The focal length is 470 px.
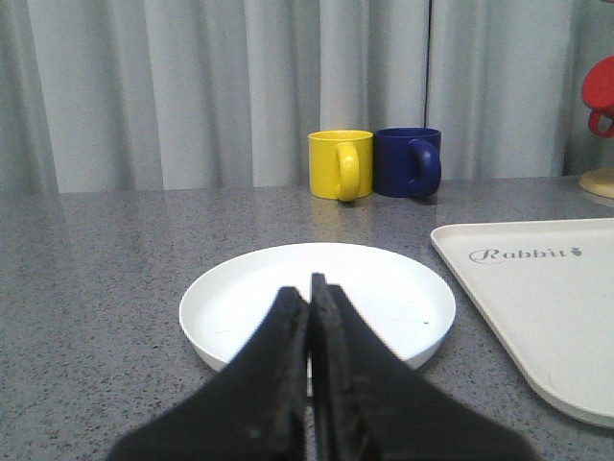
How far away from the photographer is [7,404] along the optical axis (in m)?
0.26

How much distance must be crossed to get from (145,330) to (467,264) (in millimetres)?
264

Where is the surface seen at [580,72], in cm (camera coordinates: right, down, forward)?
(38.7, -19.3, 67.2)

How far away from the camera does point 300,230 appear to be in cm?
51.7

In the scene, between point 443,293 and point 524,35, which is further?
point 524,35

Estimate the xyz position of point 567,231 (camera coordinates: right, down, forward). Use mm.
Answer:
(253, 22, 463)

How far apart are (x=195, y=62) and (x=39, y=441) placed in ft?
1.78

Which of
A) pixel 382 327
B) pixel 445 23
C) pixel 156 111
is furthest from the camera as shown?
pixel 156 111

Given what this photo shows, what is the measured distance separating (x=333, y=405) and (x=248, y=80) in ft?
2.10

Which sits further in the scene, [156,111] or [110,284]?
[156,111]

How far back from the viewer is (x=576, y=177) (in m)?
0.69

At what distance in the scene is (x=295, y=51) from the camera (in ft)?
2.21

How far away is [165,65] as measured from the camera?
2.166ft

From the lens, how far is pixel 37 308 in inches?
14.41

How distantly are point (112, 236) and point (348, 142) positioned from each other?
0.30 meters

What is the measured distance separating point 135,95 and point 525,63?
0.56m

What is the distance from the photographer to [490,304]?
1.105 feet

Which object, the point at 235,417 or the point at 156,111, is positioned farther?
the point at 156,111

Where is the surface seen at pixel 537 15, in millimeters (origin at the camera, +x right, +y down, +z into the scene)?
(308, -259, 636)

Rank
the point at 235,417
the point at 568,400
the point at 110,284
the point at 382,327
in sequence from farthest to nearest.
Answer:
the point at 110,284
the point at 382,327
the point at 568,400
the point at 235,417

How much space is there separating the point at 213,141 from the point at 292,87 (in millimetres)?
144

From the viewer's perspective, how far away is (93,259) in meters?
0.46

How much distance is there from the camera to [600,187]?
0.60 m
